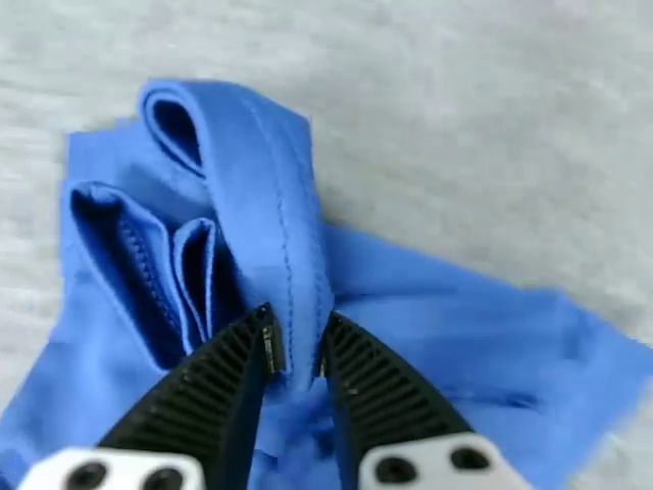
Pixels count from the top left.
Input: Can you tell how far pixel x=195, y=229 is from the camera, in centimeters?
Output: 14.4 centimeters
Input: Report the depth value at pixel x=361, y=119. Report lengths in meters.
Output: 0.170 meters
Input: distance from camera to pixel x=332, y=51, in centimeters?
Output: 16.4 centimeters
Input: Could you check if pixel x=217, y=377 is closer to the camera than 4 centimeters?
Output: nope
